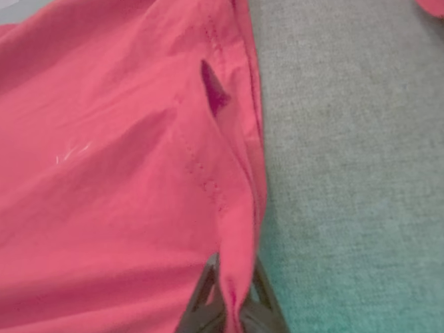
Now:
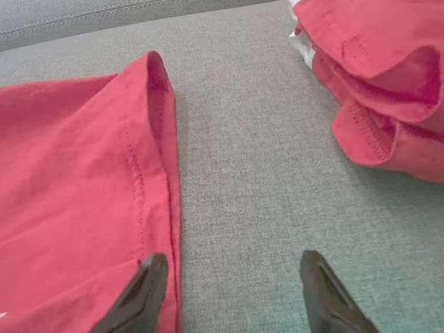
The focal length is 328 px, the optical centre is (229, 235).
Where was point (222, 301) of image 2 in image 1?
[304, 149]
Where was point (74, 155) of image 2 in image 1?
[158, 42]
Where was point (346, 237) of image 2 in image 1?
[428, 89]
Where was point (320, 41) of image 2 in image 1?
out of view
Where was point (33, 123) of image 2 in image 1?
[117, 21]
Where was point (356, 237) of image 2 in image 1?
[438, 89]
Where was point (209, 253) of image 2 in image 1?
[290, 112]
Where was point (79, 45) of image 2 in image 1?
out of view
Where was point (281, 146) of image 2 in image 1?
[358, 16]
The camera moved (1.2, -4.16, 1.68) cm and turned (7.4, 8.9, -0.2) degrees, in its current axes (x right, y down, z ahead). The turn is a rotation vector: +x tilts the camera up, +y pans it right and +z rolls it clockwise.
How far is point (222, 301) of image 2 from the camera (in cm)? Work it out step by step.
Match in image 1: (304, 149)
Lens distortion: small
Without the rotation = (304, 149) rotated by (-7.4, -8.9, 0.2) degrees = (251, 195)
Shift in y = 195 - 301 = -106 px
Pixels from centre = 195 - 235 = -40 px
Depth = (focal length · move down - pixels from centre · move ahead) / shift = (328 · (-4.16) - (-40) · 1.68) / (-106) = (-1364.48 - (-67.2)) / (-106) = -1297.28 / (-106) = 12.2 cm
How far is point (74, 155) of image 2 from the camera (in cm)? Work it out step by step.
Match in image 1: (158, 42)
Lens distortion: small
Without the rotation = (158, 42) rotated by (-7.4, -8.9, 0.2) degrees = (110, 88)
Shift in y = 88 - 155 = -67 px
Pixels from centre = 88 - 235 = -147 px
Depth = (focal length · move down - pixels from centre · move ahead) / shift = (328 · (-4.16) - (-147) · 1.68) / (-67) = (-1364.48 - (-246.96)) / (-67) = -1117.52 / (-67) = 16.7 cm
